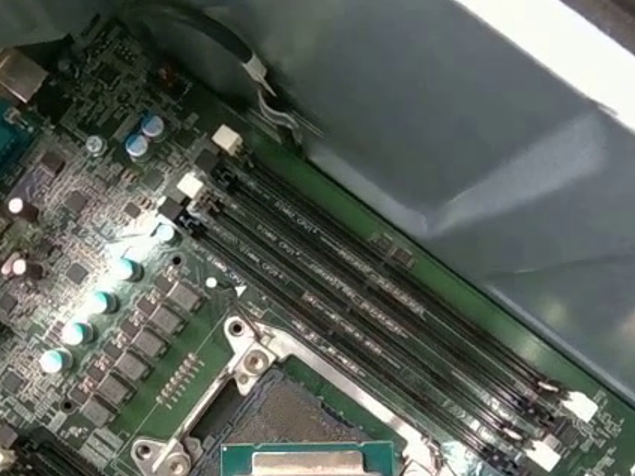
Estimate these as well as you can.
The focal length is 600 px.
Question: For this image, is the camera closer to the point at (x=391, y=165) or not, when compared with the point at (x=619, y=12)? Return a boolean.
Answer: false

Question: I wonder if the point at (x=80, y=11) is further away from the camera than the point at (x=347, y=380). Return a boolean.
Answer: false

Question: distance camera the point at (x=595, y=350)
[millimeters]
Answer: 196

